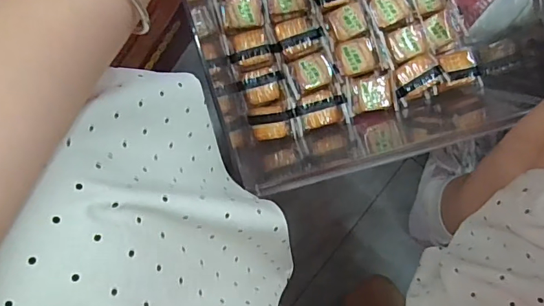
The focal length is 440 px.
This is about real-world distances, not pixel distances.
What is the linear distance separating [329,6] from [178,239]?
364 millimetres

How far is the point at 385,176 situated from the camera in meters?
0.682

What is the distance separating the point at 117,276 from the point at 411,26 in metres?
0.442

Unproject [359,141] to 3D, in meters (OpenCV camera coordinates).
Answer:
(0.109, -0.015, 0.541)

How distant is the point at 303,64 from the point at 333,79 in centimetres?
4.0

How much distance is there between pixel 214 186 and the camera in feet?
1.159

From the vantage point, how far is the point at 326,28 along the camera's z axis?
0.529m

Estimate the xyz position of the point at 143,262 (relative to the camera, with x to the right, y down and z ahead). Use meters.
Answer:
(-0.066, 0.057, 0.235)

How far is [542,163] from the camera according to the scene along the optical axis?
28.5 cm

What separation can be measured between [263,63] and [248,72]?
0.85 inches

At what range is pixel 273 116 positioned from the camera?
20.72 inches

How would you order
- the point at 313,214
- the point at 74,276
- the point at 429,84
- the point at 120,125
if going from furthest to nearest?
1. the point at 313,214
2. the point at 429,84
3. the point at 120,125
4. the point at 74,276

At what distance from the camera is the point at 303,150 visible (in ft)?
1.765

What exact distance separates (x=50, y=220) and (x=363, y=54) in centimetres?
40.2

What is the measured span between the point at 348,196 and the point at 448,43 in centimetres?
27.7

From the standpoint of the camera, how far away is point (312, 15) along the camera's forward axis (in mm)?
530

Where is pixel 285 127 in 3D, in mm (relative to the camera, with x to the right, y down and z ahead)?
(17, -30, 526)

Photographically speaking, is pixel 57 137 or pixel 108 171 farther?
pixel 108 171

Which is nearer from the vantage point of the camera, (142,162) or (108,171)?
(108,171)

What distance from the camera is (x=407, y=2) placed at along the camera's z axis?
51.8 centimetres

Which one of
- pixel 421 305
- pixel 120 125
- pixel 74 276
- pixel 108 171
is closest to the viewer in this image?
pixel 74 276

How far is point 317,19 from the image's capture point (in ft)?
1.737

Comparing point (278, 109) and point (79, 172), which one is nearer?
point (79, 172)
